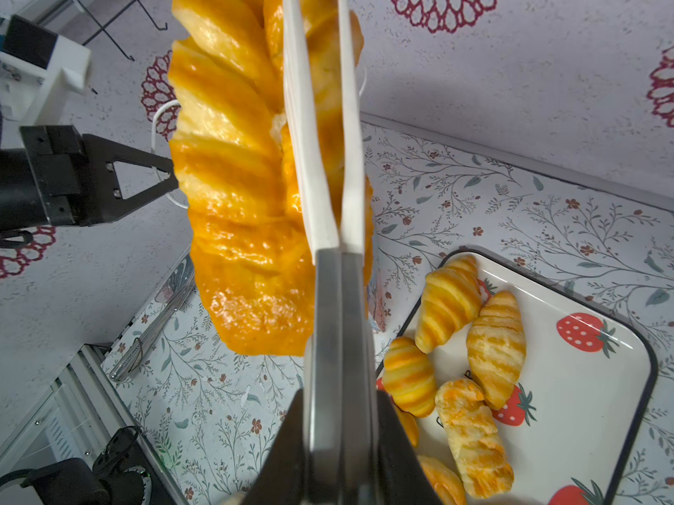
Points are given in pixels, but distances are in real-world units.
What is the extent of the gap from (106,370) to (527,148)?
0.889m

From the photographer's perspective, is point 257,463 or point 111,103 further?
point 111,103

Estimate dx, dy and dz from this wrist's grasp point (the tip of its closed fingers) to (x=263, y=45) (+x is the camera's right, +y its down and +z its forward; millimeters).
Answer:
(-31, -128, 19)

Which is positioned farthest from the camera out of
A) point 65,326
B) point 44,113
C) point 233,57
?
point 65,326

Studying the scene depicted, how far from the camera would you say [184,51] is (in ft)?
0.368

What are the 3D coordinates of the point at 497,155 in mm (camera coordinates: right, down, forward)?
(300, -169, 515)

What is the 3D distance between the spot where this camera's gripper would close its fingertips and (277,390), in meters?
0.404

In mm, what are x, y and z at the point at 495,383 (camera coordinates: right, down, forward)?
(195, 150, 346)

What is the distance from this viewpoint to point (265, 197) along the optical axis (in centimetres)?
11.3

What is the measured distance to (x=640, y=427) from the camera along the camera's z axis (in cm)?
32.0

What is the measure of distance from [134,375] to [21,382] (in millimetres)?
215

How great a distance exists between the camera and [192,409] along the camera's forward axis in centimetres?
48.4

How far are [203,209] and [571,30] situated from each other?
485 millimetres

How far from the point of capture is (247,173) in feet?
0.367

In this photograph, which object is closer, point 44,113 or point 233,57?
point 233,57

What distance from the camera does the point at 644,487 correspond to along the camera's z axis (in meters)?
0.301

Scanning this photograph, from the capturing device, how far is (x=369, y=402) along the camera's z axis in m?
0.065

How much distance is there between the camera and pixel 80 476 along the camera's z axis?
0.352 metres

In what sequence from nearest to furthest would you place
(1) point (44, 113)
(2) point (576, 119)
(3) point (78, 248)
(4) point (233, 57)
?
(4) point (233, 57), (1) point (44, 113), (2) point (576, 119), (3) point (78, 248)

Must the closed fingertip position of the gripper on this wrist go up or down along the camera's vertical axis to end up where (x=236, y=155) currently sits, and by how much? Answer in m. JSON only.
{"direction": "up", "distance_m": 0.084}

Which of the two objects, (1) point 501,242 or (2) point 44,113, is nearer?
(2) point 44,113

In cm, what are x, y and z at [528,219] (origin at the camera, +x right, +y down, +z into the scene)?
(30.9, -5.1, 44.7)

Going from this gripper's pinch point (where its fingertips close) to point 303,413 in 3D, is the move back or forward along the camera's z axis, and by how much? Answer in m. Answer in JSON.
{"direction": "back", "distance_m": 0.026}

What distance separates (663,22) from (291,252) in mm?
479

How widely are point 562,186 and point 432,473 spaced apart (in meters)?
0.443

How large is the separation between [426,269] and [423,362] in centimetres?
14.7

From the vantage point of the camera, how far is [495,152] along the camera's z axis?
51.9 cm
